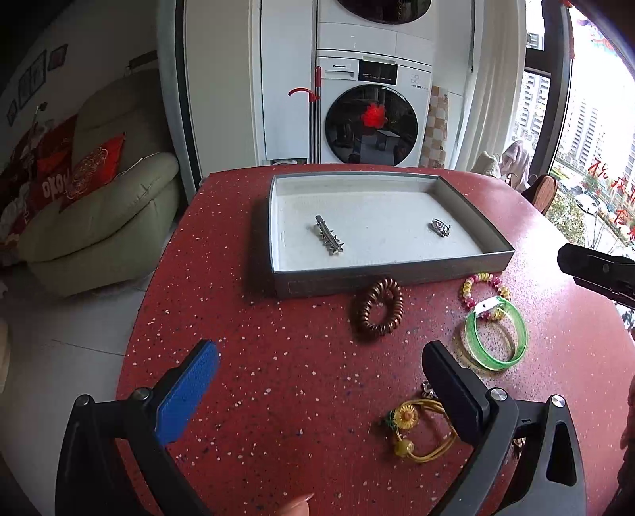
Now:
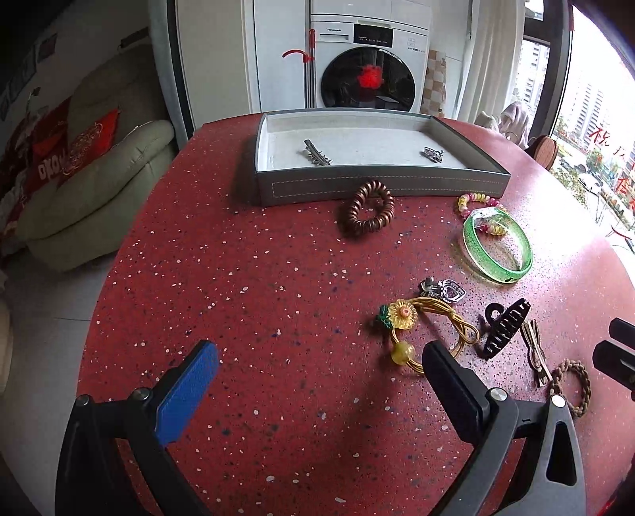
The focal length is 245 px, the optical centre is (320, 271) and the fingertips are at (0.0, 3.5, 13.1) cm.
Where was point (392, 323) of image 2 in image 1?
[397, 425]
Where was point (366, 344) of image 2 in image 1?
[375, 442]
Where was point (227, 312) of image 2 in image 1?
[253, 411]
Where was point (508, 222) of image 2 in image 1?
[508, 308]
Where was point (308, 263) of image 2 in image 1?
[324, 367]
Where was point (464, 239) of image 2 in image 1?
[465, 333]
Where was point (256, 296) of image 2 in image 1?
[278, 398]
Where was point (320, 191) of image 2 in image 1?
[333, 287]
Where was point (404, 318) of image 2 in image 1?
[407, 420]
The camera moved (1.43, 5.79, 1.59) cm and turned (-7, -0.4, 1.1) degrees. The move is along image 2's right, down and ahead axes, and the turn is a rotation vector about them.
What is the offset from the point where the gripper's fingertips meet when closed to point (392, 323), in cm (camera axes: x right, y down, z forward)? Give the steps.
In image 1: (397, 425)
Lens distortion: too large to triangulate
Estimated depth ≈ 13.6 cm
Right of the camera ≈ 4.2 cm
Down from the camera ≈ 3.0 cm
From the fingertips = (right, down, depth) - fingertips = (4.2, 3.0, 13.6) - (0.0, 3.5, 13.1) = (4.2, -0.5, 0.5) cm
Between the fingers? maybe
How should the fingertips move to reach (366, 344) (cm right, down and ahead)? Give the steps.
In image 1: (375, 442)
Lens distortion: too large to triangulate
Estimated depth ≈ 13.7 cm
Right of the camera ≈ 2.7 cm
Down from the camera ≈ 4.3 cm
From the fingertips = (right, down, depth) - fingertips = (2.7, 4.3, 13.7) - (0.0, 3.5, 13.1) = (2.7, 0.8, 0.6) cm
Between the fingers? maybe
